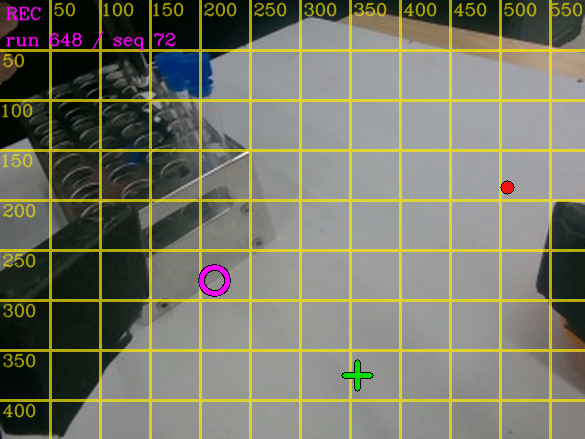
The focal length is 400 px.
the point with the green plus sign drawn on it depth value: 19.7 centimeters.
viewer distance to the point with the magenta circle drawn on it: 26.2 centimeters.
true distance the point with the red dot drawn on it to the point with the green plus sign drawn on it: 17.1 centimeters.
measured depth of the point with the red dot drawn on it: 26.9 centimeters.
